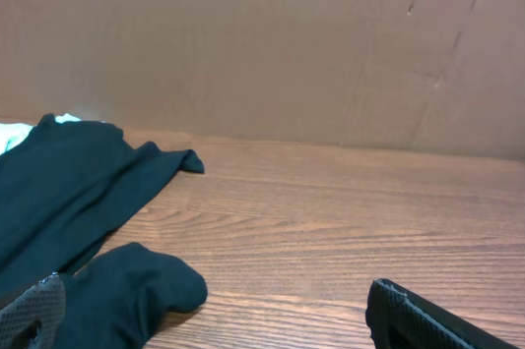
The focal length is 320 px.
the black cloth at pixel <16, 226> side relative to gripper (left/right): Left
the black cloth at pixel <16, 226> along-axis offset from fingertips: 7.3 inches
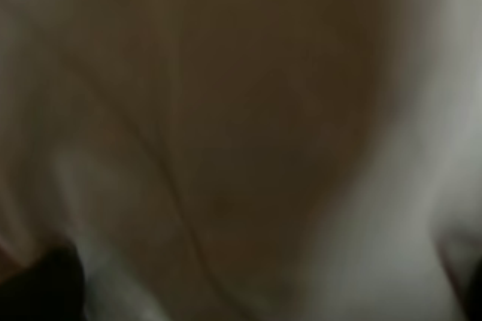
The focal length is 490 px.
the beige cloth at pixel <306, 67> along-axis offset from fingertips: 0.4 inches
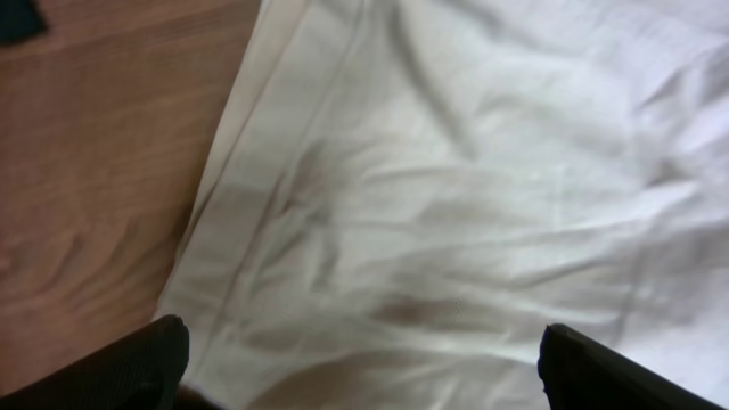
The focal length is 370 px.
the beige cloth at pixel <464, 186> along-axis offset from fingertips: 4.5 inches
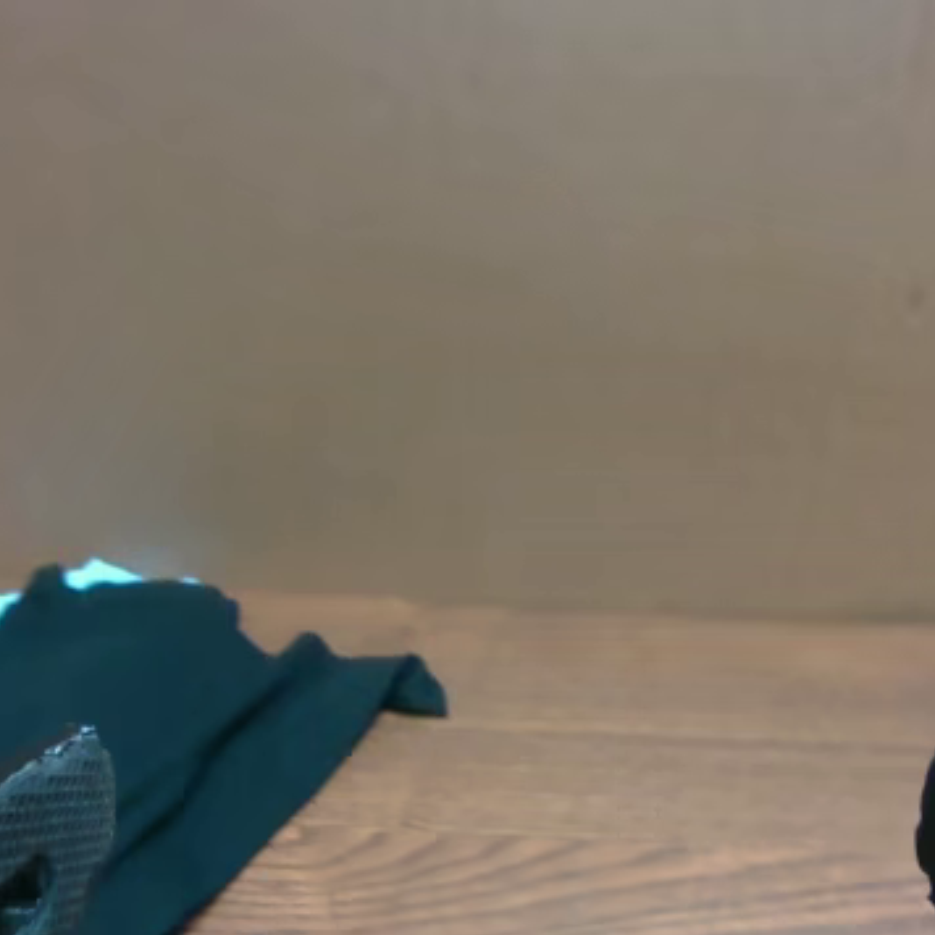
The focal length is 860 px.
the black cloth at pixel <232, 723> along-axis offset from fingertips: 10.7 inches
